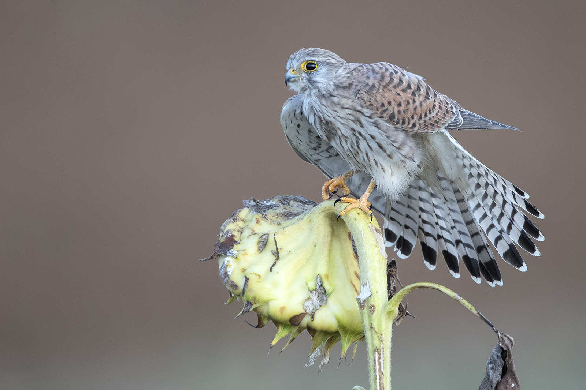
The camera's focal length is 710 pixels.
Question: How far does the bird of prey near (405, 162) lie from the point of view of this shot in millimetres?
Answer: About 682 millimeters

